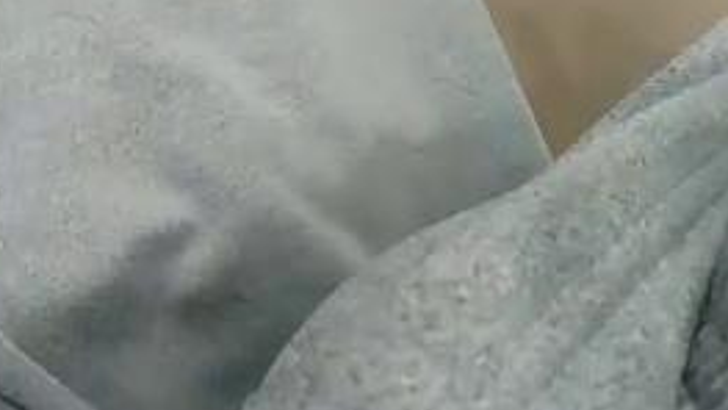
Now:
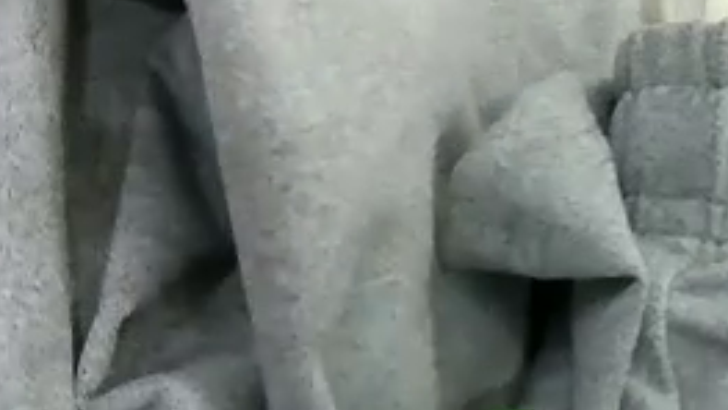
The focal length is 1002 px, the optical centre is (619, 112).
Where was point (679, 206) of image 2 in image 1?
moved
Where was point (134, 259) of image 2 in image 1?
out of view
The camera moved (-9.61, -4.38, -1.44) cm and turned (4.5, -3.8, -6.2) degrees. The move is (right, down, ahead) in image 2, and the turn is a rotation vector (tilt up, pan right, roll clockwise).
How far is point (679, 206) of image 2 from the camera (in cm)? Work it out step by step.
Same point in image 1: it moved, so can't triangulate
Depth by eye ≈ 16.1 cm
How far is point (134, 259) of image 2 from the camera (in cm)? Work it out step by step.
Same point in image 1: out of view, so can't triangulate
Depth by eye ≈ 12.1 cm
